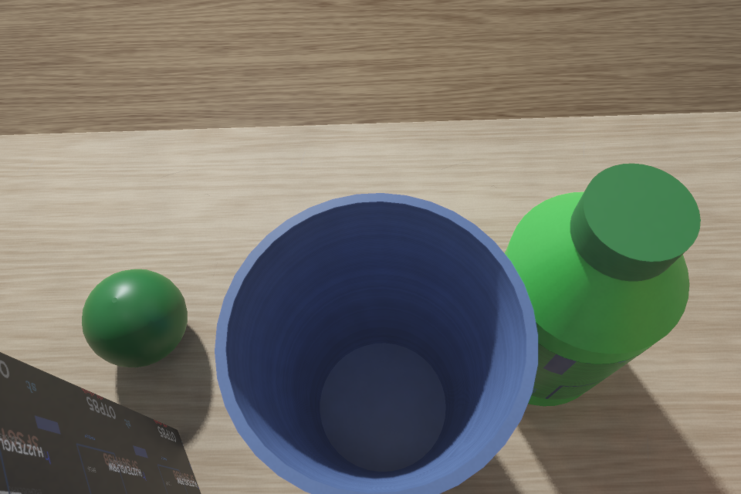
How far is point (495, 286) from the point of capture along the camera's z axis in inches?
6.54

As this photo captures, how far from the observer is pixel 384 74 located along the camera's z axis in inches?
50.79

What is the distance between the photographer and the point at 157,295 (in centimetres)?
23.5

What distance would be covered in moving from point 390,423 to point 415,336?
38 mm

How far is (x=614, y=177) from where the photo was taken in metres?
0.154

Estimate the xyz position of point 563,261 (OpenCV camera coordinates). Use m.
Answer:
(0.056, 0.004, 0.165)

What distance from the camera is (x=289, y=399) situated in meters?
0.201

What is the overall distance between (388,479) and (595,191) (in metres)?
0.108

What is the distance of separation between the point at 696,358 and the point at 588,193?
14.6 centimetres

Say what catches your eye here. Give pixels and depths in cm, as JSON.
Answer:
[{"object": "ball", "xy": [134, 318], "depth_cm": 22.7}, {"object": "bottle", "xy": [603, 274], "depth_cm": 15.6}]

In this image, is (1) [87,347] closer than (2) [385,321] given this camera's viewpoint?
No

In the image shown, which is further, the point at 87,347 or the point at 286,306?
the point at 87,347

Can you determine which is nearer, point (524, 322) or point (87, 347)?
point (524, 322)

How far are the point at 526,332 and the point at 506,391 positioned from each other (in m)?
0.019

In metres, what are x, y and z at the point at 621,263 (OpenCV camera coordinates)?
(0.066, 0.004, 0.147)

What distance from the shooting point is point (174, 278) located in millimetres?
279

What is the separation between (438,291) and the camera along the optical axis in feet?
0.655

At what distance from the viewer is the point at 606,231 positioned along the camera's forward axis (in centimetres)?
14.7
